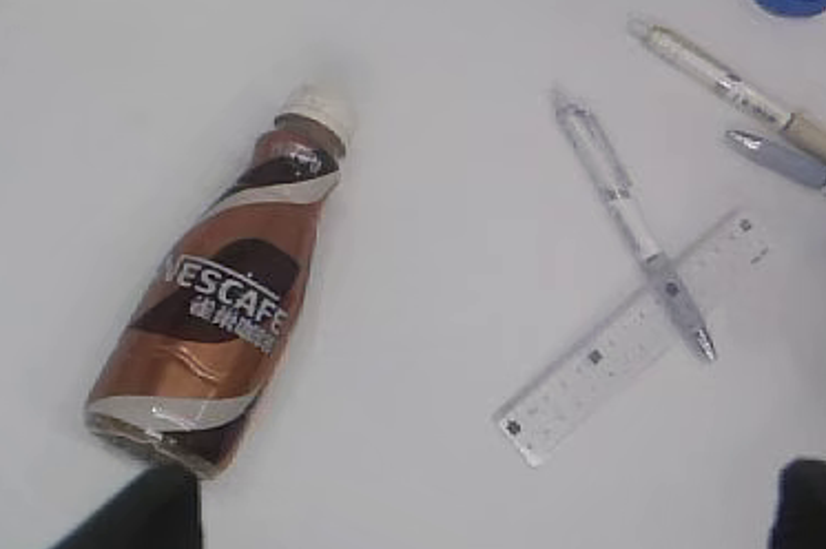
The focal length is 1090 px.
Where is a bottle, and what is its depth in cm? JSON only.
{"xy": [198, 350], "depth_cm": 39.6}
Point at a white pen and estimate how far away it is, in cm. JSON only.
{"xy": [661, 40], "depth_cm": 54.8}
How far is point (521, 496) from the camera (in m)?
0.468
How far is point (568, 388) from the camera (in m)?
0.486
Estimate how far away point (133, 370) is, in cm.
39.3
